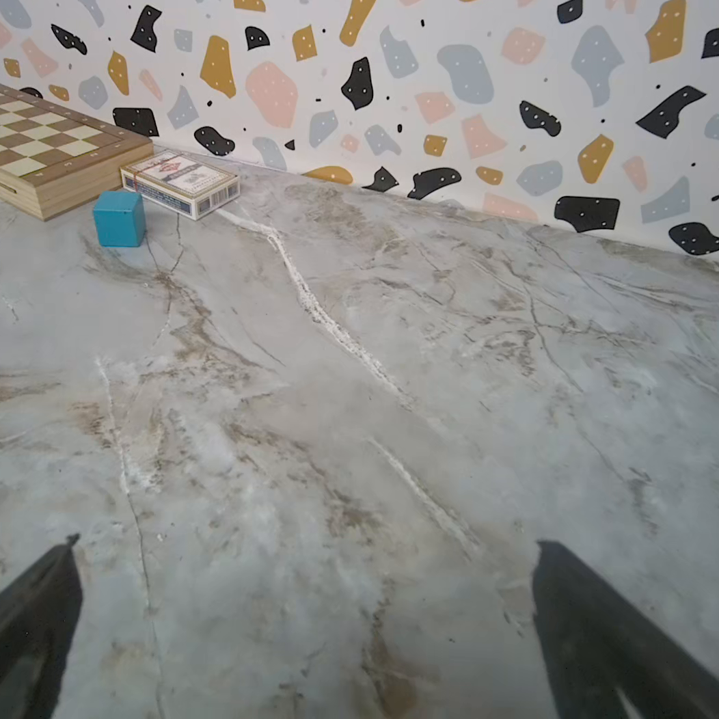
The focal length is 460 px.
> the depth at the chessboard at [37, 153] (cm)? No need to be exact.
Roughly 39 cm from the viewpoint.
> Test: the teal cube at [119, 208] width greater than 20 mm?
Yes.
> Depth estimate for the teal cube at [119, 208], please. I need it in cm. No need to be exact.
The depth is 33 cm.
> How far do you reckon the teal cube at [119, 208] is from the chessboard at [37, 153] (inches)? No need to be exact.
Looks like 5 in.
